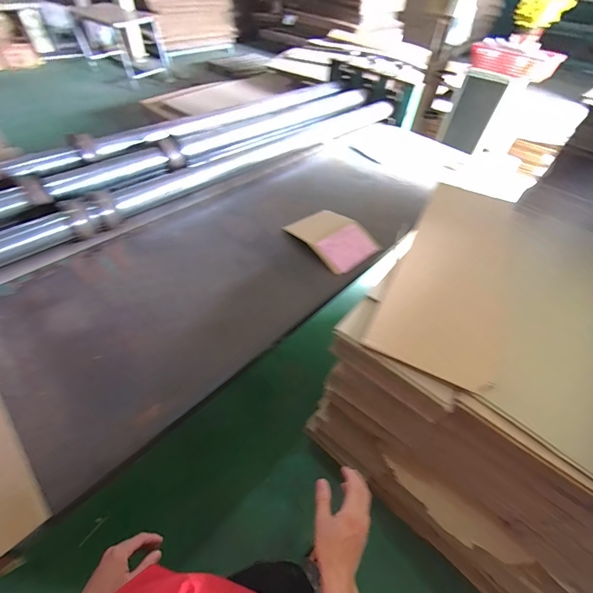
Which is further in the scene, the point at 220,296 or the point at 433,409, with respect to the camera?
the point at 220,296

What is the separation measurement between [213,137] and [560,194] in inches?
53.94

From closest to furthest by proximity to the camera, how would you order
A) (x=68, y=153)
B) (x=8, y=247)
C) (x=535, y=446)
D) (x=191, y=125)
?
(x=535, y=446) < (x=8, y=247) < (x=68, y=153) < (x=191, y=125)

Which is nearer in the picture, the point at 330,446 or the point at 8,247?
the point at 8,247

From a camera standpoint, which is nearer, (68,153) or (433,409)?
(433,409)

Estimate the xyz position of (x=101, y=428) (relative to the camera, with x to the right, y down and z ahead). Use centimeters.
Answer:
(-44.7, 30.1, 68.1)

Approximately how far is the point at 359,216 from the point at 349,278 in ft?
1.049

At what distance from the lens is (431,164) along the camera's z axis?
1.546 meters

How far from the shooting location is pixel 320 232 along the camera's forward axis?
1.193 m

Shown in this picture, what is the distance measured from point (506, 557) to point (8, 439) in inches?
47.65

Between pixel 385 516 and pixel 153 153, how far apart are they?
6.059 feet

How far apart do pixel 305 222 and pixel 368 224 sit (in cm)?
25.2

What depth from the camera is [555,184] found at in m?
1.053

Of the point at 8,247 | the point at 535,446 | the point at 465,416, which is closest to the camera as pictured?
the point at 535,446

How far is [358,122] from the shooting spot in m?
1.766

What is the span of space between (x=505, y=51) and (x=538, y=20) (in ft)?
0.915

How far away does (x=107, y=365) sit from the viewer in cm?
77.1

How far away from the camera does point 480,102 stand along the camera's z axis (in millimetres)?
1836

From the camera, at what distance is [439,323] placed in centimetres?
76.5

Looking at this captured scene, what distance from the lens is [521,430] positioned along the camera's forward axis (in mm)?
569

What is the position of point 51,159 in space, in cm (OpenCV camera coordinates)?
(-88.6, -49.5, 107.6)

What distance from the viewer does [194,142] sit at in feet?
4.134

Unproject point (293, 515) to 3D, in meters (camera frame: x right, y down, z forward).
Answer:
(-0.011, 0.847, 1.149)
